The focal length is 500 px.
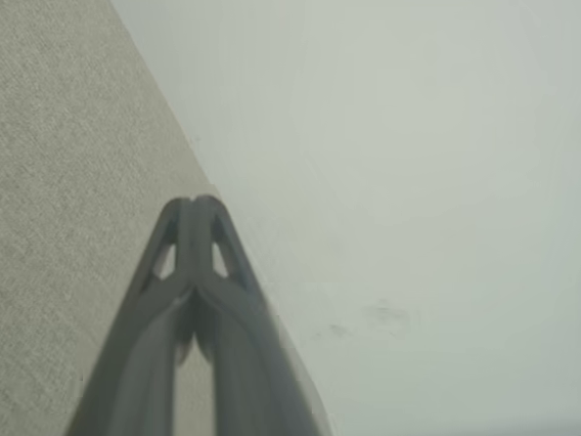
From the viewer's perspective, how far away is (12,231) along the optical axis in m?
0.196

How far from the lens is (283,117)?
2.208 ft

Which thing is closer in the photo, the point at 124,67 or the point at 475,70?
the point at 124,67

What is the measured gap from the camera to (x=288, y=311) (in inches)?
36.70

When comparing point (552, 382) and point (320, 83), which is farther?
point (552, 382)

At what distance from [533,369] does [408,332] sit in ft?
0.901

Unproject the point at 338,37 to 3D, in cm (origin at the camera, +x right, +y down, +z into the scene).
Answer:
(5.9, -22.1, 60.7)

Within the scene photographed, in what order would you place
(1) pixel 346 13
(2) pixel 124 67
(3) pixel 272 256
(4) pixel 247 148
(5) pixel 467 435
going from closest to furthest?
(2) pixel 124 67
(1) pixel 346 13
(4) pixel 247 148
(3) pixel 272 256
(5) pixel 467 435

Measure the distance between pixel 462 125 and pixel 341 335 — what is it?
46.7 cm

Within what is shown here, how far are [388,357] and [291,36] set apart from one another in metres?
0.673

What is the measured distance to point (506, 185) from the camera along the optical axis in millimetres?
766

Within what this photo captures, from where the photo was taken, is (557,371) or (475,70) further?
(557,371)

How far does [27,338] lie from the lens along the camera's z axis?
0.633ft

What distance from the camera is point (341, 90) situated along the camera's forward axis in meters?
0.654

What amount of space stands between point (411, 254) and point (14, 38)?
2.362 feet

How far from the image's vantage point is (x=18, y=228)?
0.199 meters

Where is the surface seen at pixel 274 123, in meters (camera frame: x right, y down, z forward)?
(-0.021, -0.130, 0.678)

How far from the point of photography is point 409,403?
1134mm

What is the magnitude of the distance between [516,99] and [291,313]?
0.507 meters

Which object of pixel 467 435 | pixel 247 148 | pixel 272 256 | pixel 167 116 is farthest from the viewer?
pixel 467 435

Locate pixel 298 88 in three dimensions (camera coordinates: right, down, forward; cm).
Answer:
(1.1, -17.0, 64.8)

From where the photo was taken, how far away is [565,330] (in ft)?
3.210

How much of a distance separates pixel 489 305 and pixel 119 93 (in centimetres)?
79.8
